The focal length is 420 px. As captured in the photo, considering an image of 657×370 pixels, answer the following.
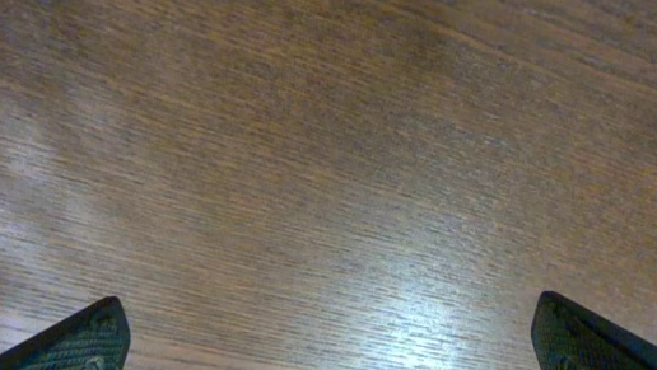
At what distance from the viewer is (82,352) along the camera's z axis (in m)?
0.080

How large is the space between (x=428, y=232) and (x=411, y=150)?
0.103 ft

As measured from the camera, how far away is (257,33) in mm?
121

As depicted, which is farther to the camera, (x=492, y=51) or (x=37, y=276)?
(x=37, y=276)

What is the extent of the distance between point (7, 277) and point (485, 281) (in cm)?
17.6

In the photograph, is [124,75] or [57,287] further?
[57,287]

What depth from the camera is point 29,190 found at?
5.44 inches

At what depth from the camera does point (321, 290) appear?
155 millimetres

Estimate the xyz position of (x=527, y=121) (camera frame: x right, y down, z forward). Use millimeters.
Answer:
(65, -21, 133)

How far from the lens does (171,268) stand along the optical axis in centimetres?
15.1

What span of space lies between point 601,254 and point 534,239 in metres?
0.028

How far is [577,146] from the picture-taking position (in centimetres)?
13.6

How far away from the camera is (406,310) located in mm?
160

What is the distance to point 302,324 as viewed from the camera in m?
0.161

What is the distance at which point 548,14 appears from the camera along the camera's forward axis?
120 mm

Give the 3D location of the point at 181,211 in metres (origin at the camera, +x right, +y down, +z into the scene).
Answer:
(-0.050, 0.009, 0.142)

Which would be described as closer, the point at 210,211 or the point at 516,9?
the point at 516,9

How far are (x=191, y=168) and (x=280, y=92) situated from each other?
0.128 ft

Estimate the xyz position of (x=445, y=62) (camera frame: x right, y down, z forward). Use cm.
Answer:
(3.6, -3.8, 12.5)

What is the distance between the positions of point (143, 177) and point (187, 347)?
72 mm

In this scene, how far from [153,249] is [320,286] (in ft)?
0.201
